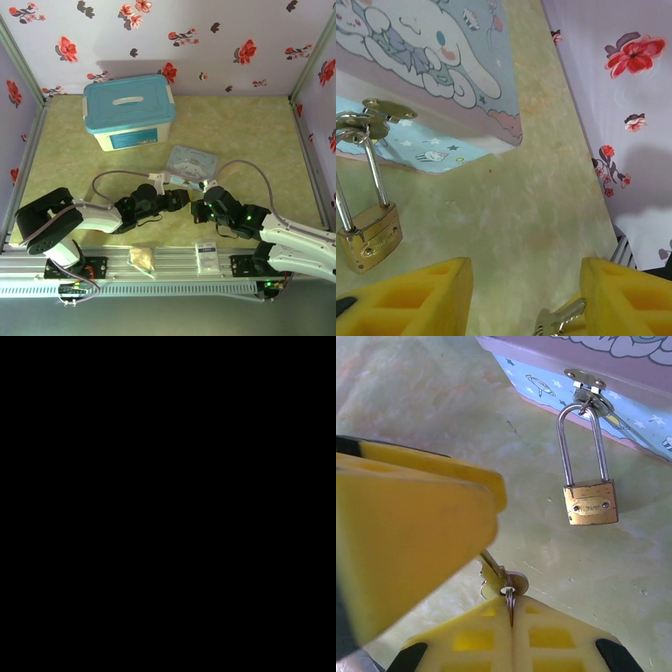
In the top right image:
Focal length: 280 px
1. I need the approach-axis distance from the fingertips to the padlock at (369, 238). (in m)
0.03 m ahead.
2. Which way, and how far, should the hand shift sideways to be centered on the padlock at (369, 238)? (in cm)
Roughly 8 cm to the left for the padlock at (369, 238).
